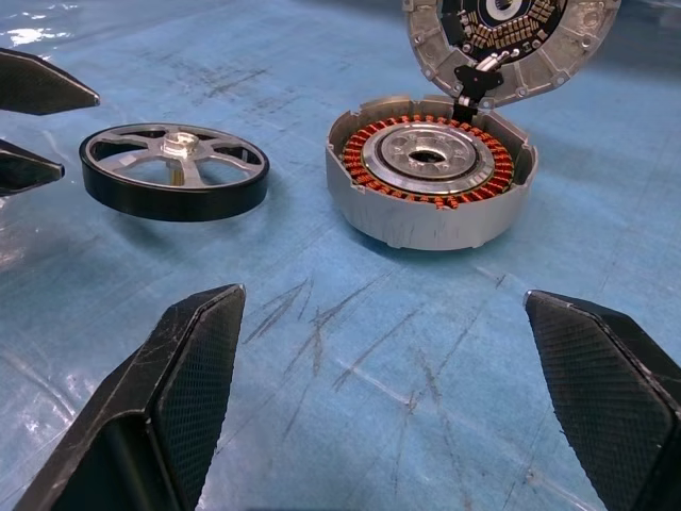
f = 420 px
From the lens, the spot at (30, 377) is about 15cm away.
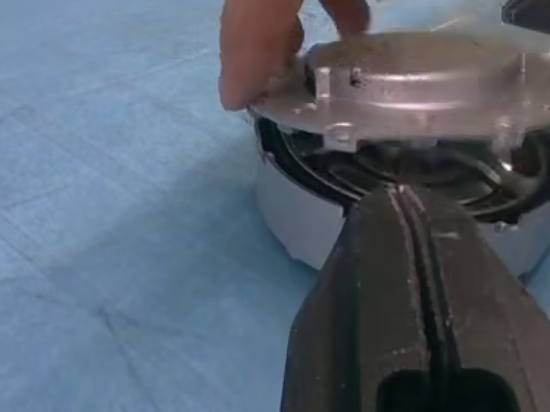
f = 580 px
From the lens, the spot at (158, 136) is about 22cm away.
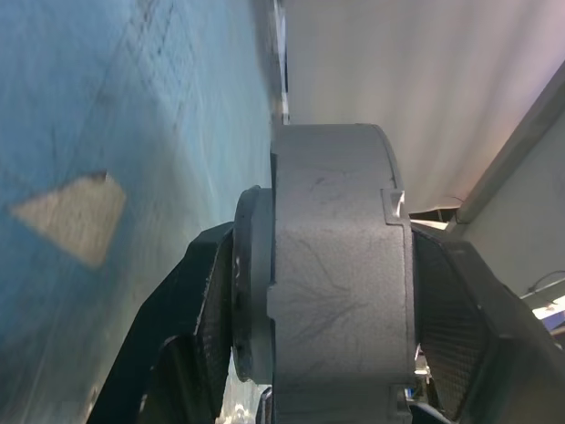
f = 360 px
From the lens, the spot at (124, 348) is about 7cm away.
